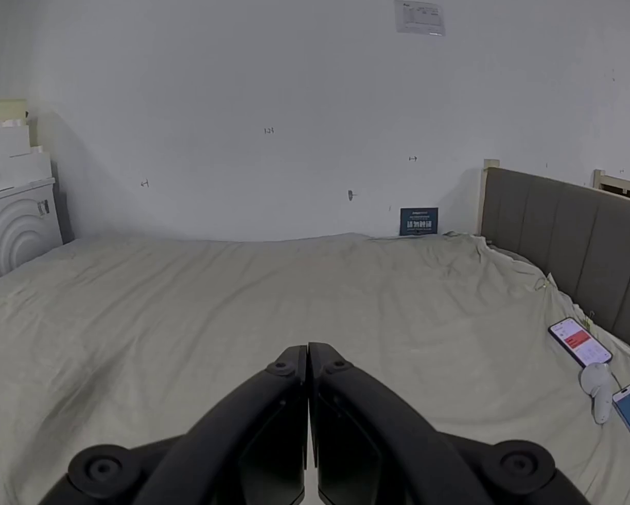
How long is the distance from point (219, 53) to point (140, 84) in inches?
16.89

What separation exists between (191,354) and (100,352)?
8.53 inches

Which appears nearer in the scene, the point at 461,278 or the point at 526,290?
the point at 526,290

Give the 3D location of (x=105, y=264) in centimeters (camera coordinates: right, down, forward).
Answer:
(-80.4, 6.7, 94.3)

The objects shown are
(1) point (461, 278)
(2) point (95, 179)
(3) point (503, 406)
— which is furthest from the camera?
(2) point (95, 179)

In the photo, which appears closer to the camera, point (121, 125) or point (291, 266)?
point (291, 266)

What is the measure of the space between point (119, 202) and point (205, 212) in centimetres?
50.9

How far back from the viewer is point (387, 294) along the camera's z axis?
756 mm

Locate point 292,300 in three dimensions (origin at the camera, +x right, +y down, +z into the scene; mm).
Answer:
(-57, 124, 748)

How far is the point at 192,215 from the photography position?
50.45 inches

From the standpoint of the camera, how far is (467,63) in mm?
981

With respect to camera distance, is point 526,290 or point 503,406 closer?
point 503,406

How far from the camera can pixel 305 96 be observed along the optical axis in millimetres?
1082

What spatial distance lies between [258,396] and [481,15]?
156.4 centimetres

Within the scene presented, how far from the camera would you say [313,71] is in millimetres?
1043

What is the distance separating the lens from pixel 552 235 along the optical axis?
2.136 feet

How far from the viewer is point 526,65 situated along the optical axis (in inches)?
37.21

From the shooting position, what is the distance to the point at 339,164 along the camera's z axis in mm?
1175

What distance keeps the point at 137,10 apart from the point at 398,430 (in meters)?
1.740

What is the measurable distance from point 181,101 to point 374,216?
1.007 m

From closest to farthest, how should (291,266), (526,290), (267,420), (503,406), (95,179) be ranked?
(267,420) → (503,406) → (526,290) → (291,266) → (95,179)

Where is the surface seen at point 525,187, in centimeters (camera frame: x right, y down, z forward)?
(68.9, -19.2, 78.2)

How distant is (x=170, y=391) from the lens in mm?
444
